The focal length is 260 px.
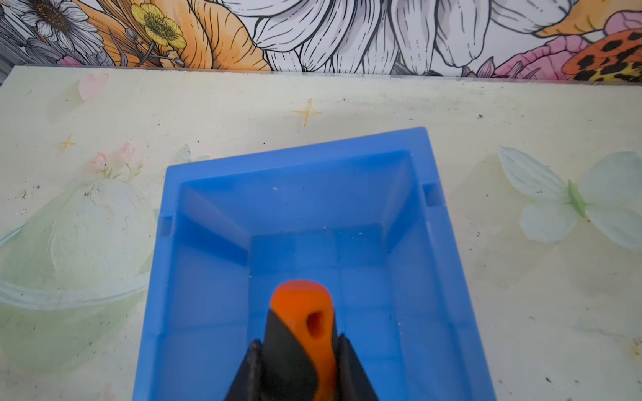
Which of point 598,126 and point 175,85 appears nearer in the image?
point 598,126

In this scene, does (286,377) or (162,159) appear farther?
(162,159)

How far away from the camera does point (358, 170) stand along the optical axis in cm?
15.0

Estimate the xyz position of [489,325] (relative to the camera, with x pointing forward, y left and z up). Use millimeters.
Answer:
(204, -126, -88)

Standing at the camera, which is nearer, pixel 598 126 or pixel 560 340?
pixel 560 340

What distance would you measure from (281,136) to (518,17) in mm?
235

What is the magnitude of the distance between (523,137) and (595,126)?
0.057 m

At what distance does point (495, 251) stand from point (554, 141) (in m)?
0.112

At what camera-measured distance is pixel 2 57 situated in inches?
15.78

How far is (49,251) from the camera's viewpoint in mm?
261

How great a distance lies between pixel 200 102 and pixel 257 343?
29.7cm

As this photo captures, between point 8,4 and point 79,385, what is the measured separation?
47.6 centimetres

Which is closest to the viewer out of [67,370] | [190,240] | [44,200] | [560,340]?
[190,240]

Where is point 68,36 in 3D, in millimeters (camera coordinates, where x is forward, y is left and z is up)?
(353, 373, 228)

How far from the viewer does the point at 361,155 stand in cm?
13.8

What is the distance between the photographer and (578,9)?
231mm

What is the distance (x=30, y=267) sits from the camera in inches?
10.12

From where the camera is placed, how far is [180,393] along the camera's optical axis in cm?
13.4

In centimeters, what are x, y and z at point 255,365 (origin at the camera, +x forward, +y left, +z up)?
(7.4, 2.0, -4.6)

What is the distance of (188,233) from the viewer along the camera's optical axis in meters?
0.153

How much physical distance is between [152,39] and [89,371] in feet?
1.210

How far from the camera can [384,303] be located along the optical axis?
213 millimetres

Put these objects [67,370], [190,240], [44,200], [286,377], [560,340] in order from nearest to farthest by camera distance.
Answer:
1. [286,377]
2. [190,240]
3. [560,340]
4. [67,370]
5. [44,200]
